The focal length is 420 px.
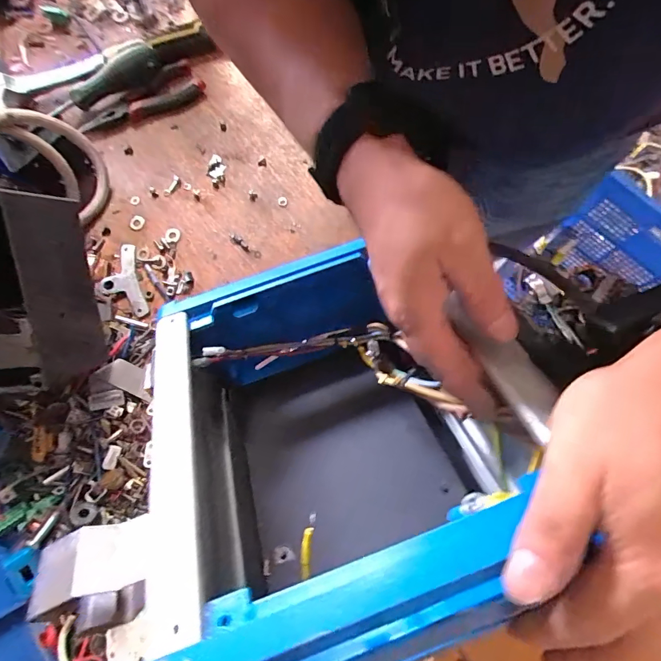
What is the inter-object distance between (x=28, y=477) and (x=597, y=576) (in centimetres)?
44.3

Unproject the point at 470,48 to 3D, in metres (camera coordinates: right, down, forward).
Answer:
(0.084, -0.169, 0.252)

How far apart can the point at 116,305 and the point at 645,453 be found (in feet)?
1.486

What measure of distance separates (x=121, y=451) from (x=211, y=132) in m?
0.367

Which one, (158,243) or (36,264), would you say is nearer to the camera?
(36,264)

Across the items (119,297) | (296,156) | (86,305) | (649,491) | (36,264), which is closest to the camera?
(649,491)

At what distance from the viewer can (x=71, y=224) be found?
0.357 m

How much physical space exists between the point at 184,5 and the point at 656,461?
26.53 inches

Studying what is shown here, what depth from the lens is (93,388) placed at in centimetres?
39.5

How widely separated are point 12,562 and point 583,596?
1.395 feet

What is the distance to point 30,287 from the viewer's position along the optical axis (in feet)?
1.028

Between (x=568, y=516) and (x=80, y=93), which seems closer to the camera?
(x=568, y=516)

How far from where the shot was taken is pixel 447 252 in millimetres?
202

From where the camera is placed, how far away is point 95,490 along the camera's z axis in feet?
1.278

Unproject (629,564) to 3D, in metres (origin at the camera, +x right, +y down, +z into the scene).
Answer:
(0.104, 0.081, 0.146)

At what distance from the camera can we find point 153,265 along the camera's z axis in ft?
1.497

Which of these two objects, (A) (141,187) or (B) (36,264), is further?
(A) (141,187)

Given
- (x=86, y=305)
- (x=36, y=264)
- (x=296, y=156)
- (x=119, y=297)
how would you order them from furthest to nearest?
1. (x=296, y=156)
2. (x=119, y=297)
3. (x=86, y=305)
4. (x=36, y=264)

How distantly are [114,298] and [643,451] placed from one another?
0.456 metres

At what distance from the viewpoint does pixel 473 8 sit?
0.751ft

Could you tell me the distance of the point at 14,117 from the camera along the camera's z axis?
39.7 centimetres

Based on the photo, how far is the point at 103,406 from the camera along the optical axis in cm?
40.1

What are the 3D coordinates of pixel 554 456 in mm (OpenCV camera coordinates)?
(89, 50, 167)
